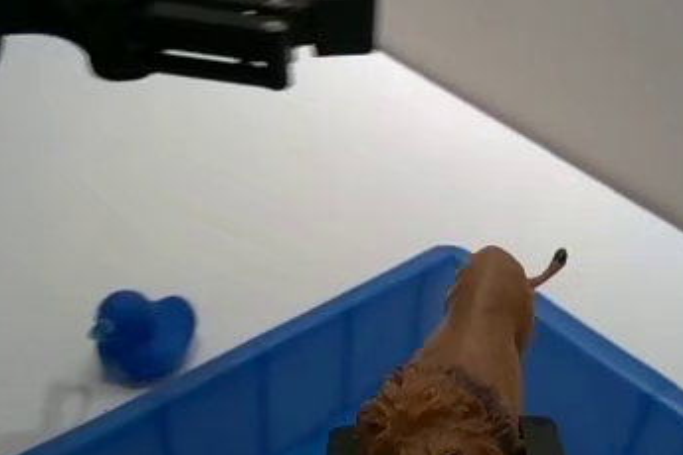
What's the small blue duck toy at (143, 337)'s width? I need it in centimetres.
4.8

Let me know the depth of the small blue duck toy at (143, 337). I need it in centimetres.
38.0

